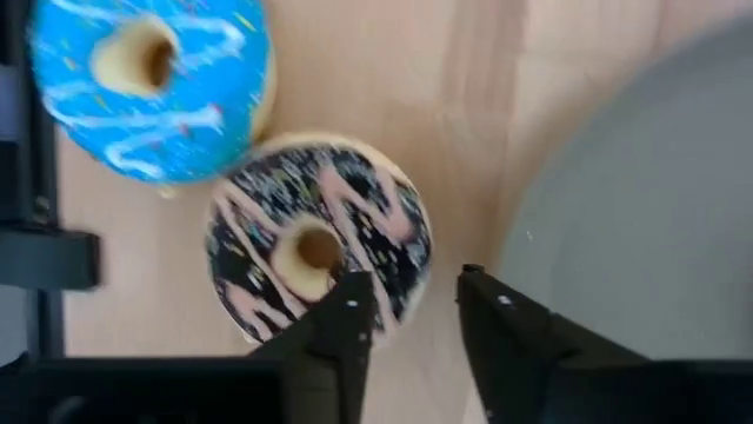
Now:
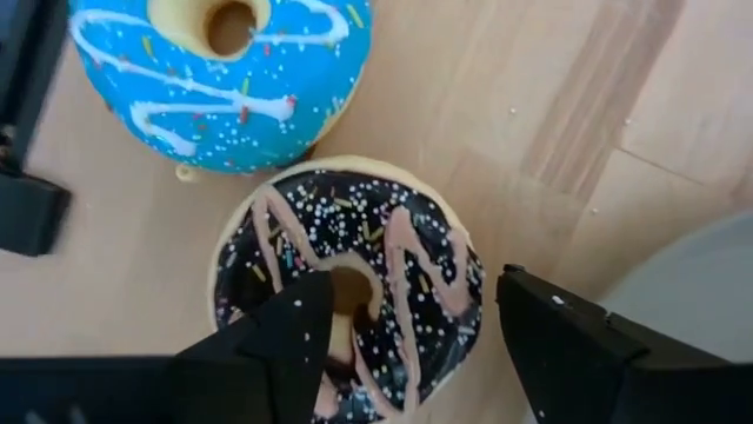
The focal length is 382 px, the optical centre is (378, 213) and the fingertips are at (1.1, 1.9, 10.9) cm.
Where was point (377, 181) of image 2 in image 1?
[300, 148]
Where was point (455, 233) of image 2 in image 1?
[379, 170]
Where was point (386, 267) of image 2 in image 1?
[330, 214]
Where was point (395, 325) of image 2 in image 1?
[356, 262]
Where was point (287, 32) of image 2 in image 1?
[195, 54]
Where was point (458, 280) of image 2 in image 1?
[393, 209]
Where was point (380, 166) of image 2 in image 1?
[305, 135]
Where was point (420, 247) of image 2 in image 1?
[352, 191]
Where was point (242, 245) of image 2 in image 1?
[219, 232]
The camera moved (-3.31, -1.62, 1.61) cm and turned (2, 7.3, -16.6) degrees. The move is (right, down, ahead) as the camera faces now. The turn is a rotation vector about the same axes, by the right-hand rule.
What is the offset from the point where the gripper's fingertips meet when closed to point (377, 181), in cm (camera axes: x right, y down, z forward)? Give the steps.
In image 1: (300, 148)
Lens distortion: small
Corrected for the turn = (300, 148) rotated by (-2, -7.3, 16.6) degrees = (270, 133)
Shift in x = 270 - 377 = -107 px
Pixels from centre = 270 - 378 = -108 px
Depth = (focal length × move right - pixels from centre × move ahead) / shift = (382 × (-3.31) - (-108) × 1.61) / (-107) = (-1264.42 - (-173.88)) / (-107) = -1090.54 / (-107) = 10.2 cm
Right of the camera = (x - centre x) × depth / focal length = (377 - 378) × 10.2 / 382 = 0.0 cm
Down from the camera = (y - centre y) × depth / focal length = (181 - 213) × 10.2 / 382 = -0.9 cm
From the fingertips = (right, down, depth) - fingertips = (0.0, -0.9, 10.2) - (1.1, 1.9, 10.9) = (-1.1, -2.8, -0.7) cm
Is that point where the fingertips would close? no
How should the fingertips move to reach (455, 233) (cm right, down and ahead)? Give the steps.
In image 1: (379, 170)
Lens distortion: small
Corrected for the turn = (379, 170) rotated by (-2, -7.3, 16.6) degrees = (341, 178)
Shift in x = 341 - 455 = -114 px
Pixels from centre = 341 - 378 = -37 px
Depth = (focal length × move right - pixels from centre × move ahead) / shift = (382 × (-3.31) - (-37) × 1.61) / (-114) = (-1264.42 - (-59.57)) / (-114) = -1204.85 / (-114) = 10.6 cm
Right of the camera = (x - centre x) × depth / focal length = (455 - 378) × 10.6 / 382 = 2.1 cm
Down from the camera = (y - centre y) × depth / focal length = (233 - 213) × 10.6 / 382 = 0.6 cm
From the fingertips = (right, down, depth) - fingertips = (2.1, 0.6, 10.6) - (1.1, 1.9, 10.9) = (1.0, -1.3, -0.3) cm
Is that point where the fingertips would close? maybe
